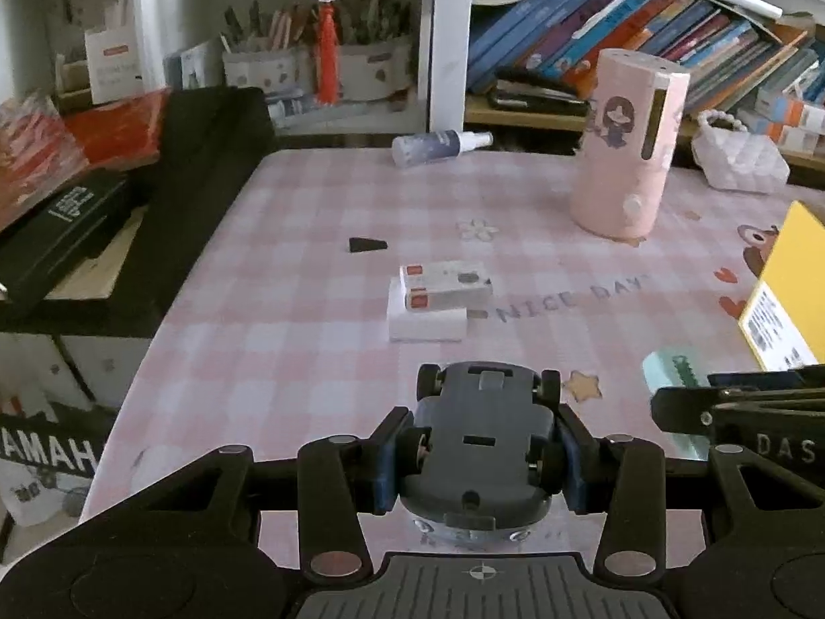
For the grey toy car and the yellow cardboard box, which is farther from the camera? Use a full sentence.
Depth comparison of the grey toy car and the yellow cardboard box: the farther is the yellow cardboard box.
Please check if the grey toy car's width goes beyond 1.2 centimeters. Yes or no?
Yes.
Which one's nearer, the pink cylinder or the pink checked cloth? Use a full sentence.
Measured from the camera, the closer of the pink cylinder and the pink checked cloth is the pink checked cloth.
